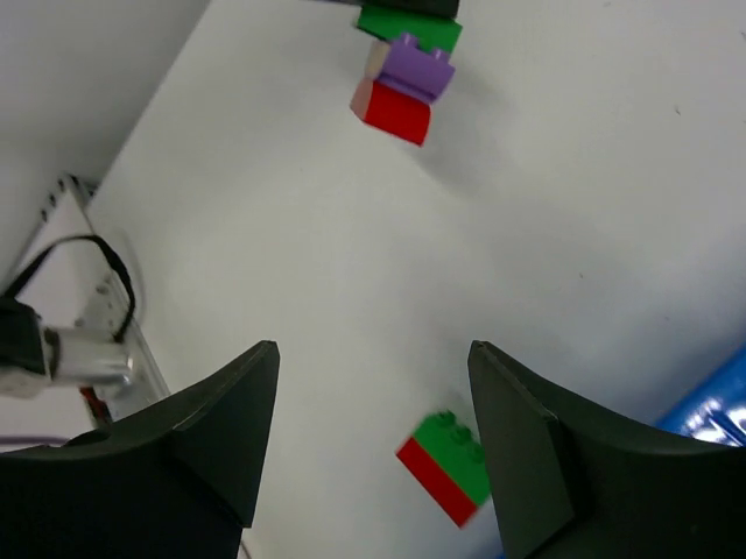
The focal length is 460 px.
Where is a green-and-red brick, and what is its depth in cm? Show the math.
Location: (441, 454)
Opposite edges: (418, 427), (484, 501)
Span in the image = sqrt((484 - 418)^2 + (501 - 427)^2) = 99 px
Actual span ≈ 6.1 cm
Depth = focal length * actual span / span in the image = 460 * 6.1 / 99 = 28.3 cm
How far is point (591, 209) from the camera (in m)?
0.306
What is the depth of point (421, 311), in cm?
36.0
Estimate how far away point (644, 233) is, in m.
0.288
